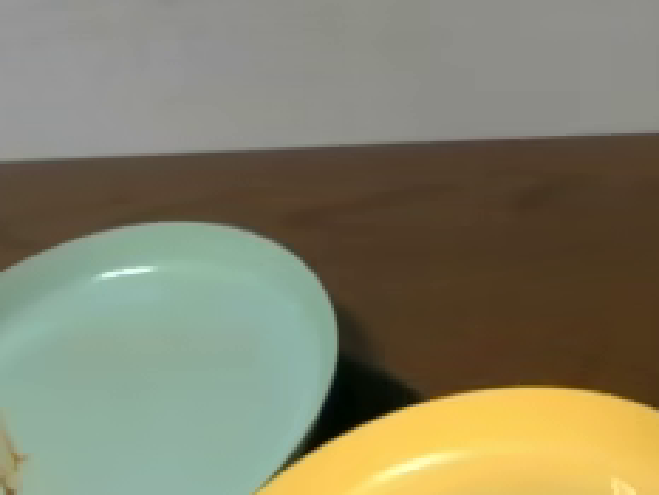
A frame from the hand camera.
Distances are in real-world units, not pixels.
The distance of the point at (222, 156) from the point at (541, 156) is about 21 centimetres.
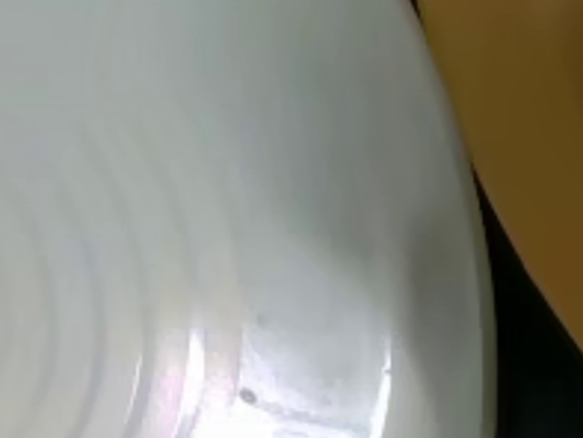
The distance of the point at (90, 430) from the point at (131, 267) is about 2 centimetres.
